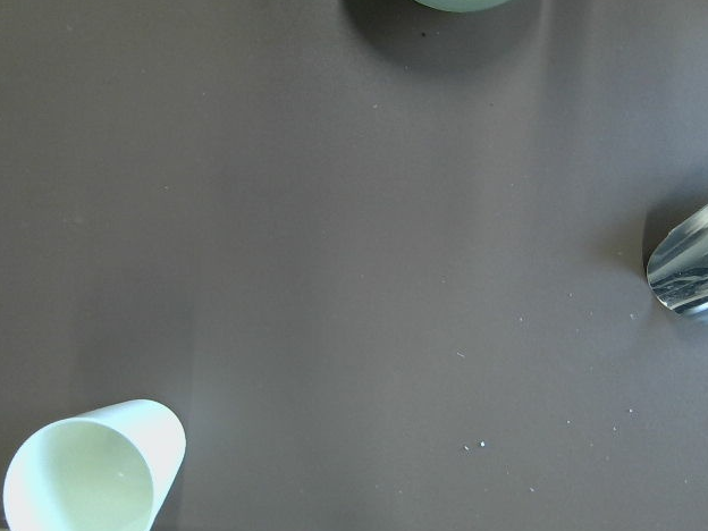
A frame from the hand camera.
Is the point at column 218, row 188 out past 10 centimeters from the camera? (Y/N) Y
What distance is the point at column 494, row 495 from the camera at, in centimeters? 34.7
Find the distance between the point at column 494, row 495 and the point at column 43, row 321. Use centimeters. 31.7
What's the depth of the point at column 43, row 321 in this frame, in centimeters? 34.3
